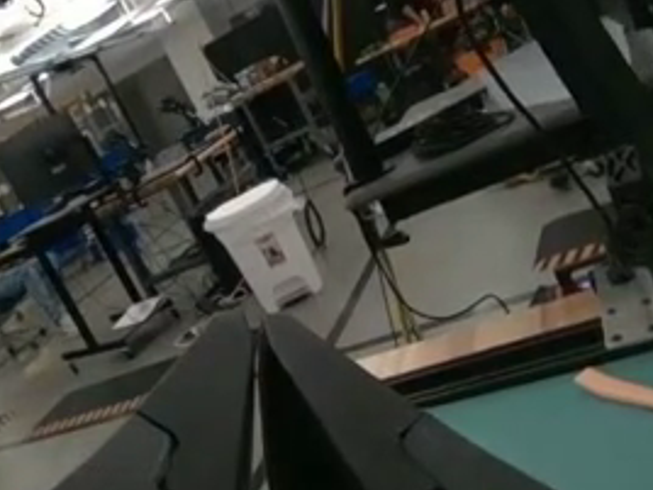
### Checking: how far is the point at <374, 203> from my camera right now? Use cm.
Around 120.5 cm

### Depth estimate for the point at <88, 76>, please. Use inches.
Around 217.4 in

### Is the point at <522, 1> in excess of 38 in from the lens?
No

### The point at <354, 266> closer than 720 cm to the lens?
Yes

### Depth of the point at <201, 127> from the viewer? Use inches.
Around 219.6 in

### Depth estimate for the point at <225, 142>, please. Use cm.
Around 526.4 cm

